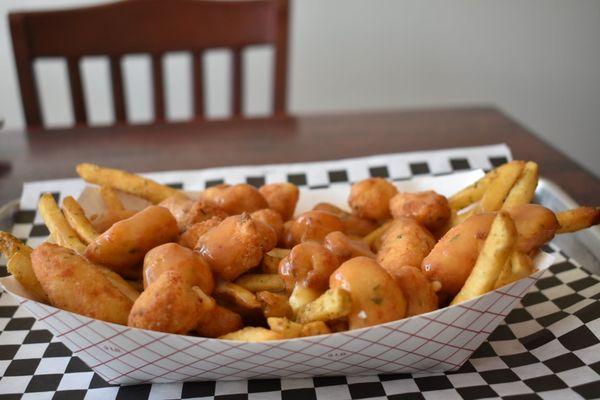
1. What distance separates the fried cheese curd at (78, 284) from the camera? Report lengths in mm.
360
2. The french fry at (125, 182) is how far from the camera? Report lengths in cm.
44.3
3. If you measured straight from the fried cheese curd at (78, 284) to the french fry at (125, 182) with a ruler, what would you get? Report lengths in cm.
9.0
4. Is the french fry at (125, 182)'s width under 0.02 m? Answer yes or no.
Yes.
